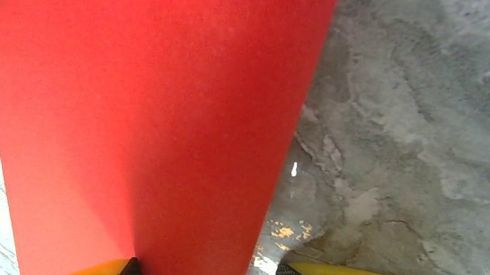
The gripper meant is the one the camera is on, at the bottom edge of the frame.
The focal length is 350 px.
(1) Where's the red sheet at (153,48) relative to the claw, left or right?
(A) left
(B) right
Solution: (A) left
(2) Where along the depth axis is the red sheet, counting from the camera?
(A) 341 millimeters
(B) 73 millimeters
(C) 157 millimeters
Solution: (B) 73 millimeters
